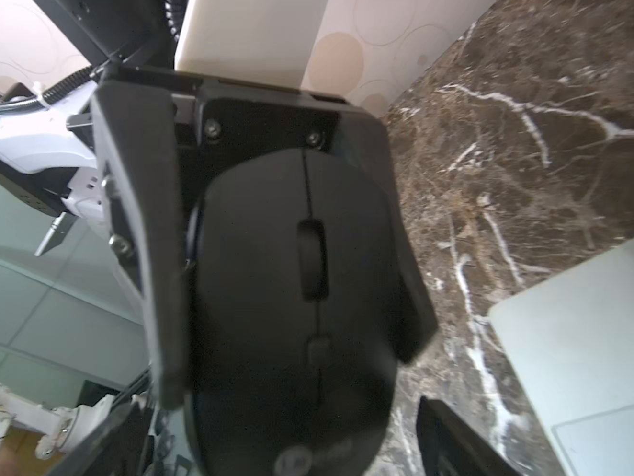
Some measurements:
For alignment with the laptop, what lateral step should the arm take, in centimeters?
right 20.8 cm

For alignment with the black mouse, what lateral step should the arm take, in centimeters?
right 0.3 cm

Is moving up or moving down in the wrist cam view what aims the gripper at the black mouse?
up

